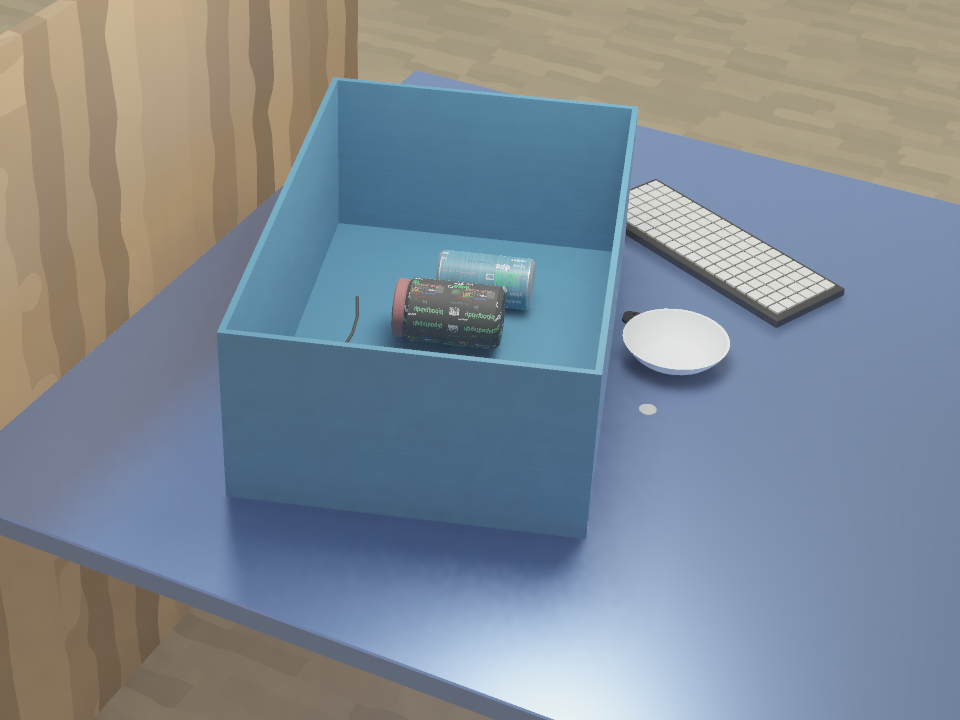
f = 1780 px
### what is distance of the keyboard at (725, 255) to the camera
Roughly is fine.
239 cm.

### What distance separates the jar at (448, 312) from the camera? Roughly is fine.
217 cm.

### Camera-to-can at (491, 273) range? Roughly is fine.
225 cm.

